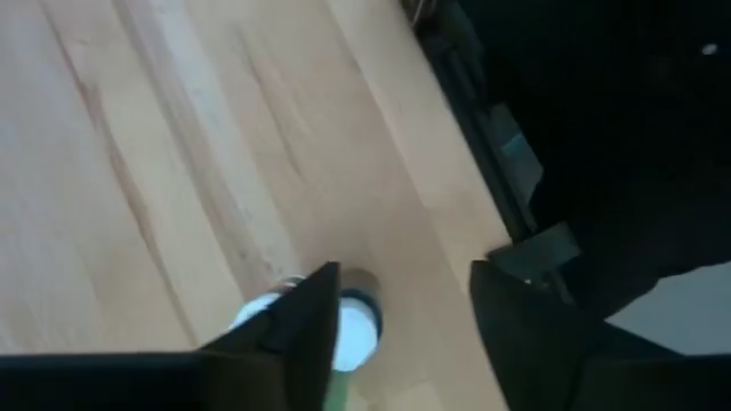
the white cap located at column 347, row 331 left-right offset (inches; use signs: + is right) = -0.7
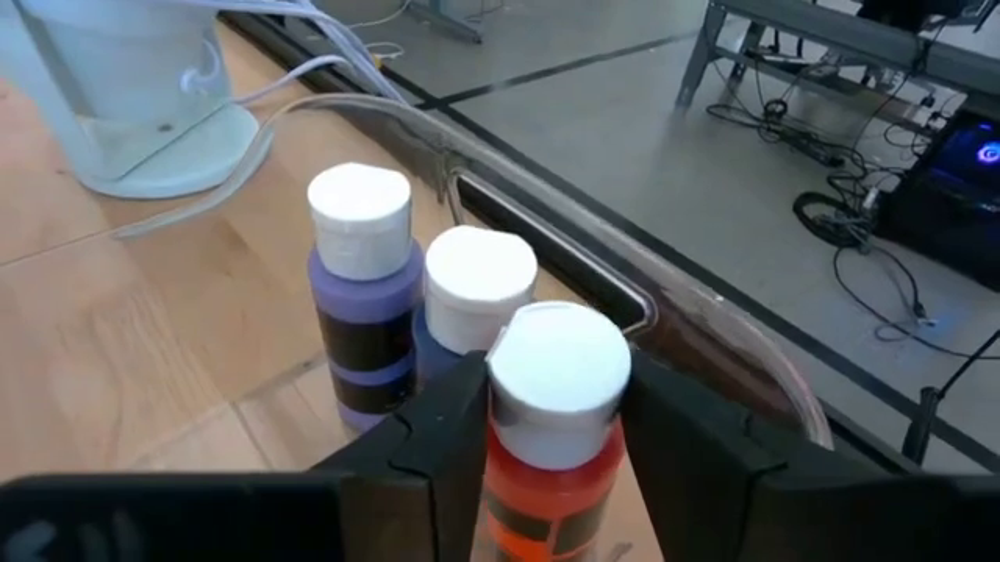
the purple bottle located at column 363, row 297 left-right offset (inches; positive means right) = -1.9
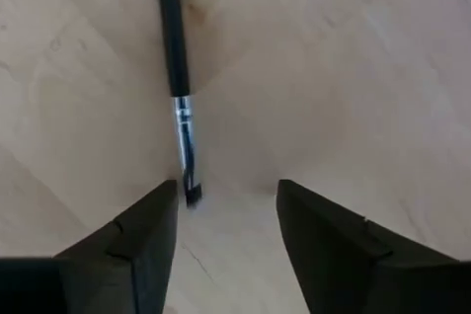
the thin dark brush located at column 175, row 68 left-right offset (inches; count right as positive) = -0.7
